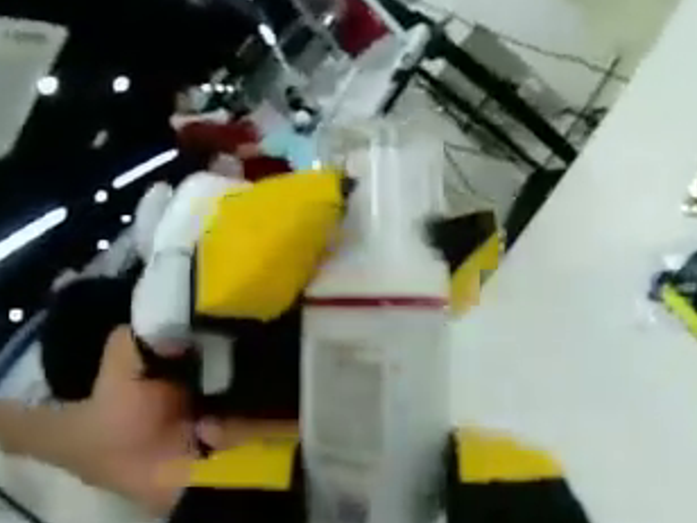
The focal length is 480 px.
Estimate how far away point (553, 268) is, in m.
0.379
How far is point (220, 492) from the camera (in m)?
0.081
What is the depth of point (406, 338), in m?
0.093
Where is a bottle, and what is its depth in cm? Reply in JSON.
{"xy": [379, 318], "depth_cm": 9.3}
